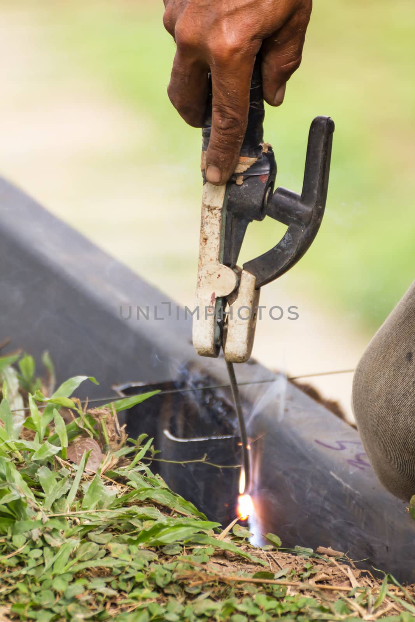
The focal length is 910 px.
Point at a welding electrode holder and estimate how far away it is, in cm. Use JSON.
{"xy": [235, 224], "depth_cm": 54.5}
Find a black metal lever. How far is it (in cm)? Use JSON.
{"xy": [298, 208], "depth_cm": 52.9}
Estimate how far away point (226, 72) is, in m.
0.470
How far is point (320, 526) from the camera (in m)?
0.584
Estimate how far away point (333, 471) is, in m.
0.647
